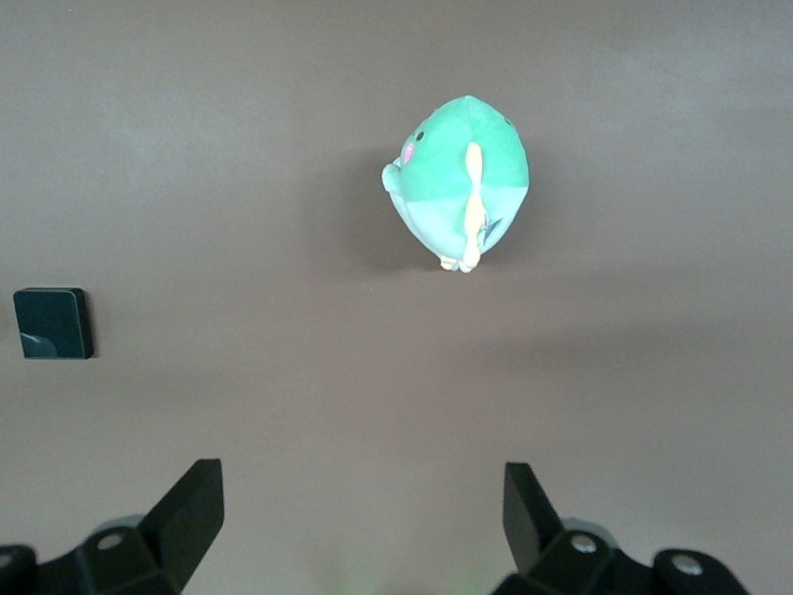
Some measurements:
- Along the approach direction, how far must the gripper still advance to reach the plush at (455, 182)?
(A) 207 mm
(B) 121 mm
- A
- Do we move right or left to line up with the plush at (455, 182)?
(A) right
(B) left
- A
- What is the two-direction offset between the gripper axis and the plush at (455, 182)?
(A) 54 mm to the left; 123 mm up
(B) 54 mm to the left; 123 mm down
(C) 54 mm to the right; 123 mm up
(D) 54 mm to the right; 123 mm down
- C
